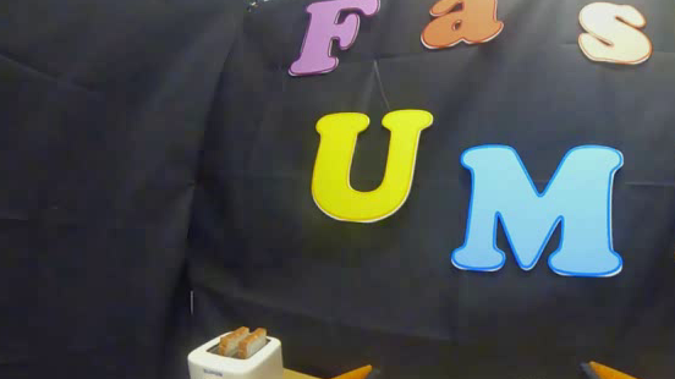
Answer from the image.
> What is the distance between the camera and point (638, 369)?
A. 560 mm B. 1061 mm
A.
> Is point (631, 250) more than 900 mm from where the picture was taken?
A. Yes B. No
B.
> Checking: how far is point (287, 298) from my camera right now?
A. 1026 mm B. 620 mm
A.
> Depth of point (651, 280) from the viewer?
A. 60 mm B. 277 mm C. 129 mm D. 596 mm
D.
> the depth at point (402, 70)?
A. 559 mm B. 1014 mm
B.
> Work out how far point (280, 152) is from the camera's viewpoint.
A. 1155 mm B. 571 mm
A.
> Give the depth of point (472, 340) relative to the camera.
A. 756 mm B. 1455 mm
A.
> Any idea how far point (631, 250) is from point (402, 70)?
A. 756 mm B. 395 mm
A.
